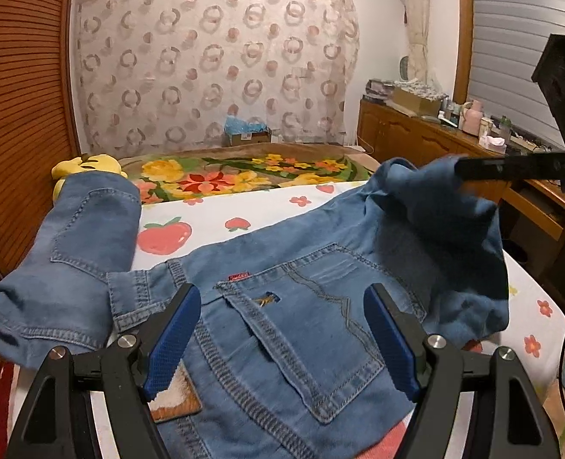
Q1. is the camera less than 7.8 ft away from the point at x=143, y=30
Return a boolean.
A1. True

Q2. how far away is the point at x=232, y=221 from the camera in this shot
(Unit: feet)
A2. Approximately 1.2 ft.

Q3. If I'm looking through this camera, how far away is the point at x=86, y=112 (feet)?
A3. Approximately 5.0 ft.

